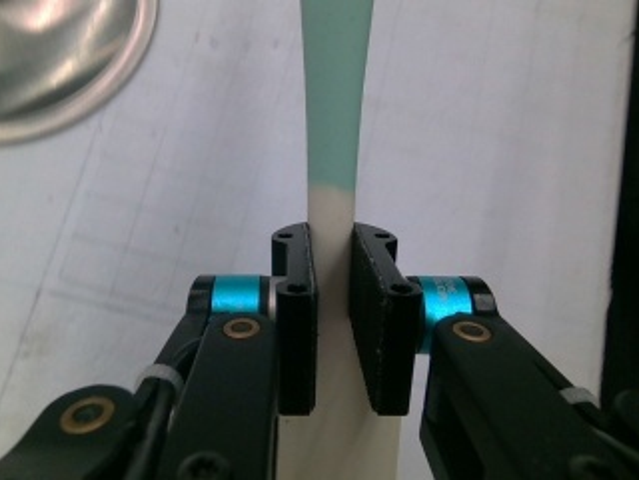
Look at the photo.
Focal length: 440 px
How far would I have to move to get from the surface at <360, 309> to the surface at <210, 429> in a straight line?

About 4.8 cm

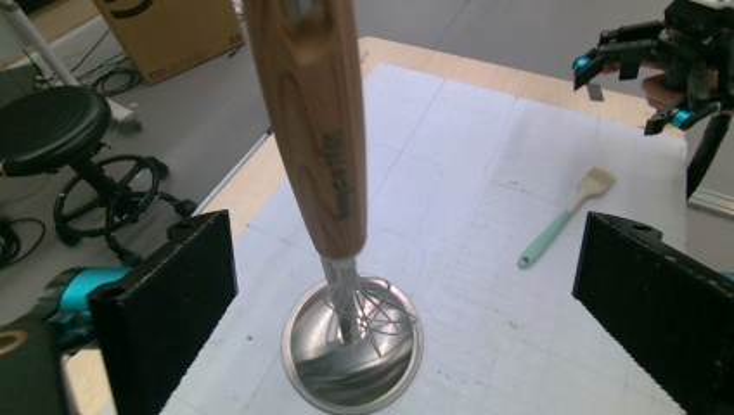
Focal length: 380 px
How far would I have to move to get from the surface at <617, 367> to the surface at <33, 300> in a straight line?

About 148.4 cm

